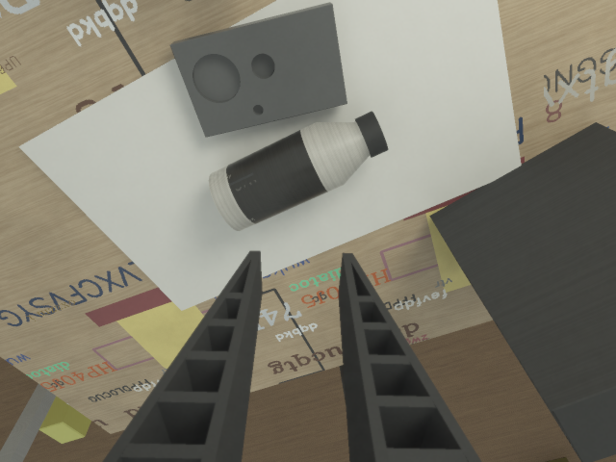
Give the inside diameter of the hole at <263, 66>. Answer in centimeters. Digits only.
1.6
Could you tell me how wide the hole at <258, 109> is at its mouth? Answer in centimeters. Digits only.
0.7
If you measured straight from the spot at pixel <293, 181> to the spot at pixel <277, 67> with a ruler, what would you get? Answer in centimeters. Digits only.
7.5
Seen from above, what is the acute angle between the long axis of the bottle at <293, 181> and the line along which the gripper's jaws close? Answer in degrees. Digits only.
27
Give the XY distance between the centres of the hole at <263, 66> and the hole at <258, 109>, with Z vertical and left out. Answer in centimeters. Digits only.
2.9
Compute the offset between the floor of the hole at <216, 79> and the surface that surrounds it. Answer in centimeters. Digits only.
0.5
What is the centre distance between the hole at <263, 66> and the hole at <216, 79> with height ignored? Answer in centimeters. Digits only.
3.2
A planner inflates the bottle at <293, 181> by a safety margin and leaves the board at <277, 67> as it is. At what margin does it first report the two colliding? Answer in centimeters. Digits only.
0.7
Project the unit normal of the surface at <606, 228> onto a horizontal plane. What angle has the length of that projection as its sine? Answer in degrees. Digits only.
90
